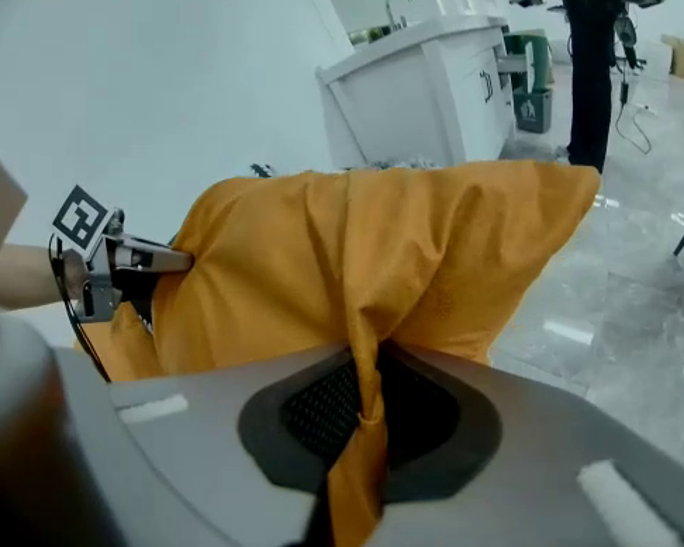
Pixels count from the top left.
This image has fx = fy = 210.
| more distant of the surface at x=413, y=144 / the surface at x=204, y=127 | the surface at x=413, y=144 |
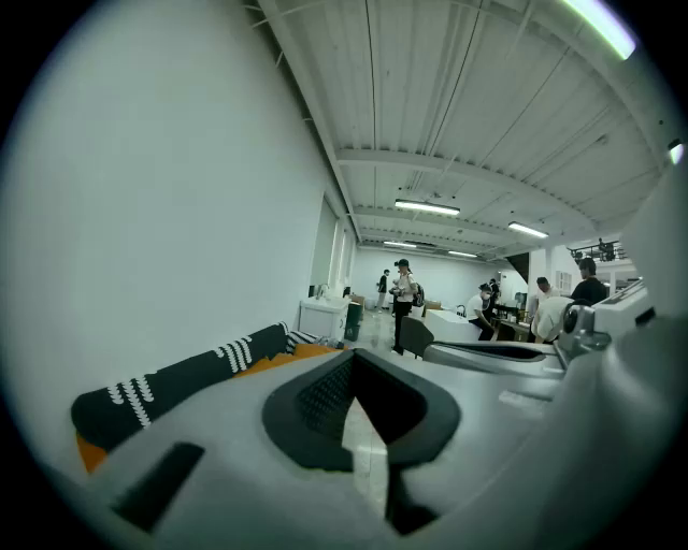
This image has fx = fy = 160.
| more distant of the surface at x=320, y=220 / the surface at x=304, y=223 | the surface at x=320, y=220 |
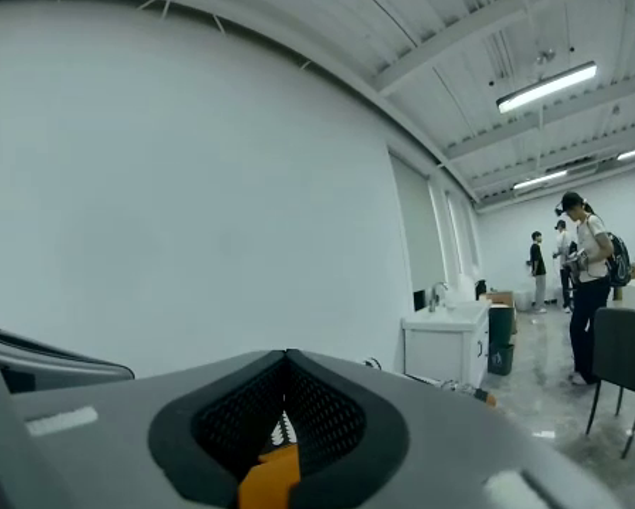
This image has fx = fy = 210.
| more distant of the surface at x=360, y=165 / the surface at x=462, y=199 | the surface at x=462, y=199 |
